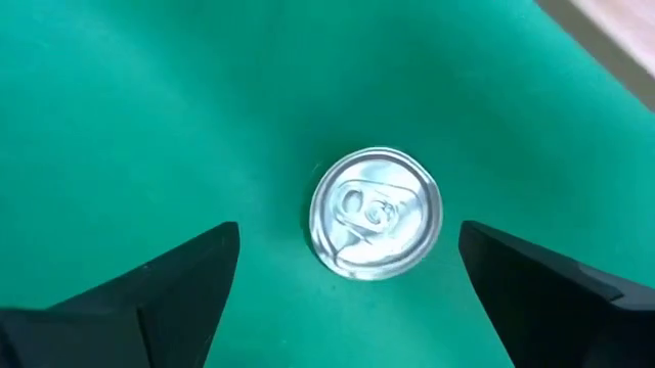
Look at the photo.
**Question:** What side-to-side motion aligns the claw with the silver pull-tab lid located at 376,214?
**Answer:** 0.4 inches to the right or so.

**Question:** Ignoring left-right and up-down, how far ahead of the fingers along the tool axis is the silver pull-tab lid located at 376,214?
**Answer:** The silver pull-tab lid located at 376,214 is 1.0 inches ahead.

